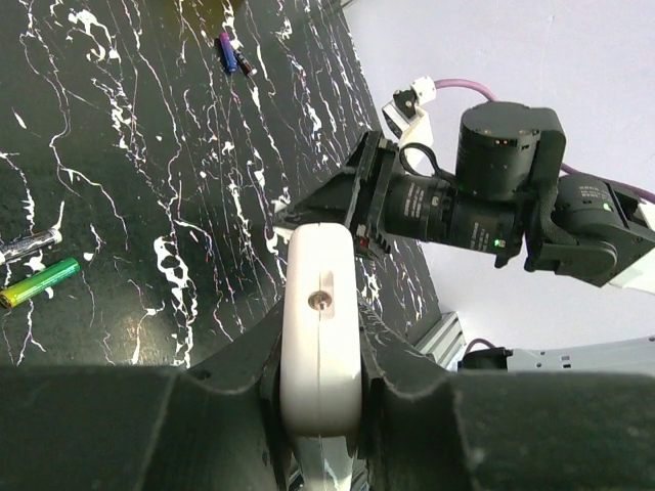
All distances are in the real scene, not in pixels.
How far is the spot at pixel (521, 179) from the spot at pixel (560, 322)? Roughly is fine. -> Taking depth into account, the spot at pixel (521, 179) and the spot at pixel (560, 322) are 59 centimeters apart.
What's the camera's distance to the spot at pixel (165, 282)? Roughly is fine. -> In this image, the depth of the spot at pixel (165, 282) is roughly 31 centimeters.
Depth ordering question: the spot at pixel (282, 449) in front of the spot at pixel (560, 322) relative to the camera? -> Yes
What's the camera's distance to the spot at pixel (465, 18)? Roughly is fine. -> From the viewpoint of this photo, the spot at pixel (465, 18) is 76 centimeters away.
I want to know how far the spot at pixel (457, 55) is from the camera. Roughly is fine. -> From the viewpoint of this photo, the spot at pixel (457, 55) is 78 centimeters away.
